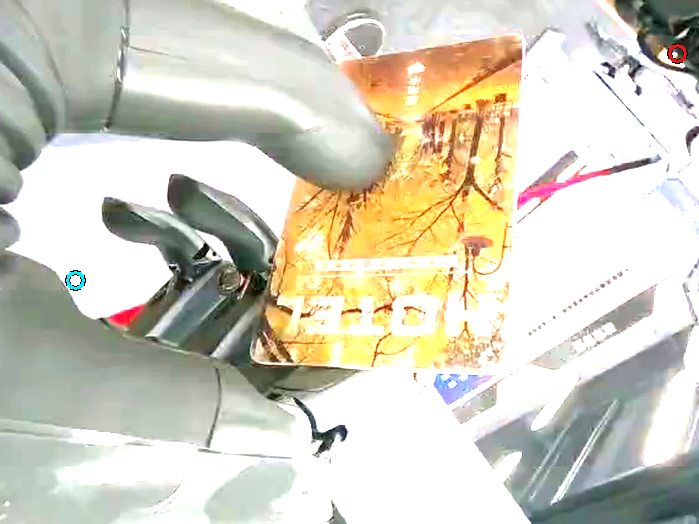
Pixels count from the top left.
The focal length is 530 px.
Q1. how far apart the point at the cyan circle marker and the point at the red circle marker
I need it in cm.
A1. 255 cm

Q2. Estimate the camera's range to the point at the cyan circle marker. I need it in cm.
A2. 242 cm

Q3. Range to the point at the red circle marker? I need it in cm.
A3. 168 cm

